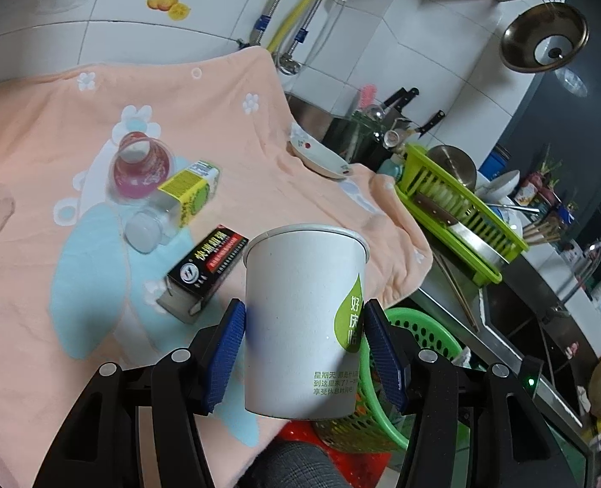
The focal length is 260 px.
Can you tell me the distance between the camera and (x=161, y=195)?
0.828ft

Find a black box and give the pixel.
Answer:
(205, 265)

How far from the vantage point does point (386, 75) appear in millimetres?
762

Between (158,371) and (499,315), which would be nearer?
(158,371)

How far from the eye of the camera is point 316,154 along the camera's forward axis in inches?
27.24

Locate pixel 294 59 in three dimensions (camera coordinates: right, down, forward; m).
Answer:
(-0.019, -0.539, 0.627)

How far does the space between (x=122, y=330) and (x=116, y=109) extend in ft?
1.23

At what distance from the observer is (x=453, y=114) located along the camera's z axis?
2.297 ft

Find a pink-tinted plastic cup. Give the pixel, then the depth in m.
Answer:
[141,164], 0.291 m

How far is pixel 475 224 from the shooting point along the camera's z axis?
0.54 meters

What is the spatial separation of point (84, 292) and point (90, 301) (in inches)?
0.49

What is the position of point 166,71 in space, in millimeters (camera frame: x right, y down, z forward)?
(-257, -325, 367)

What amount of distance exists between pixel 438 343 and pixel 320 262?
0.46m

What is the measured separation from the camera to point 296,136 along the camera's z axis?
661 millimetres

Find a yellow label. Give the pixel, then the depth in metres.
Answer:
[183,199], 0.265 metres

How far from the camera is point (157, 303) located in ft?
0.72

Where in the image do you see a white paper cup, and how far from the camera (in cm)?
(303, 325), 9.9 cm

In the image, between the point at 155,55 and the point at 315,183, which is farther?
the point at 315,183

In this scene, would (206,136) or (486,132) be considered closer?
(206,136)

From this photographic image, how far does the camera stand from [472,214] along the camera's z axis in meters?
0.53

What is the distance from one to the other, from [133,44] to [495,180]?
100.5 centimetres
